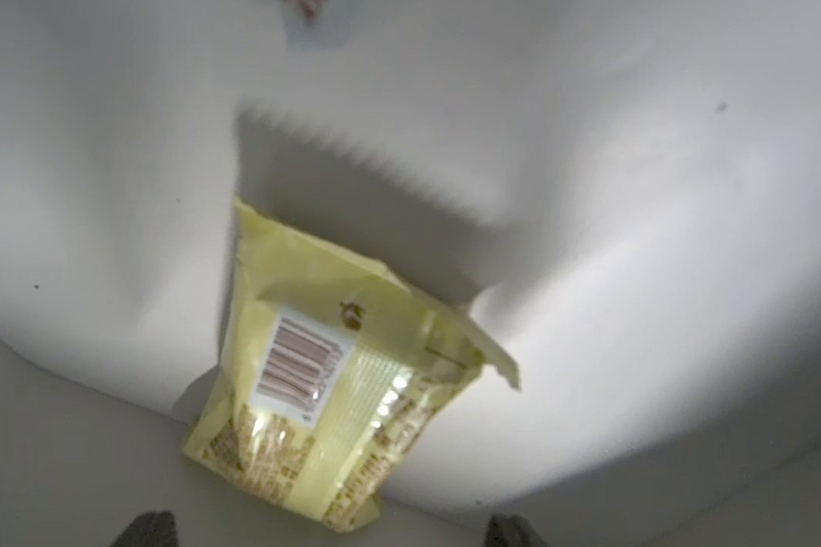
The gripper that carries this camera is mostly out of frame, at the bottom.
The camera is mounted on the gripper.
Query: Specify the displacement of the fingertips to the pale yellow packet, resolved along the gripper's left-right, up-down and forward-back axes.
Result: right by 0.2 centimetres, then up by 2.7 centimetres, then forward by 1.5 centimetres
